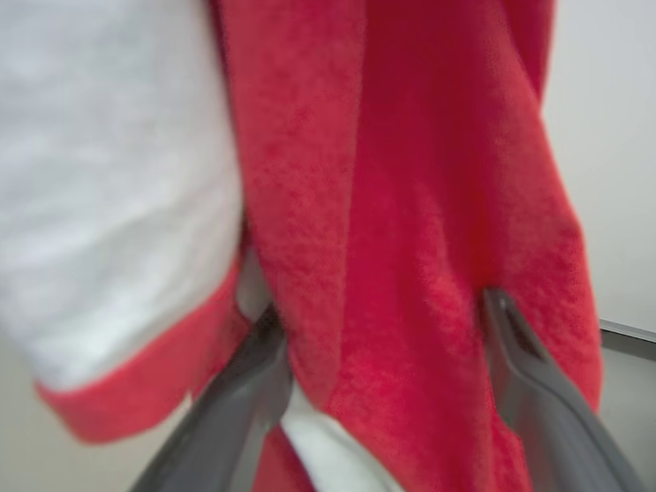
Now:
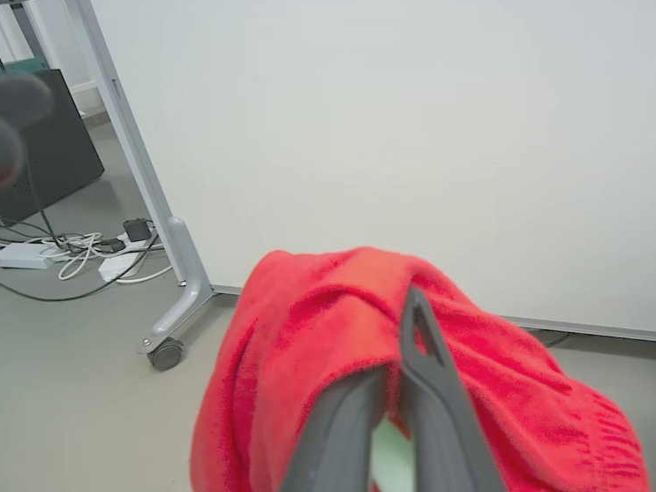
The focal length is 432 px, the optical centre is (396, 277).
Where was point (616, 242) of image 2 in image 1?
[651, 242]
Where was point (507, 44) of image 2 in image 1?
[581, 21]
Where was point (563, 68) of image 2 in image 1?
[635, 55]
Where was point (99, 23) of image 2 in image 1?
out of view
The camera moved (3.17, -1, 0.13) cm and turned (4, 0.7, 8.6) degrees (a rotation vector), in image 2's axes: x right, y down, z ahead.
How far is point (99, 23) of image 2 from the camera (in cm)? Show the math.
Same point in image 1: out of view, so can't triangulate
Depth ~ 64.6 cm
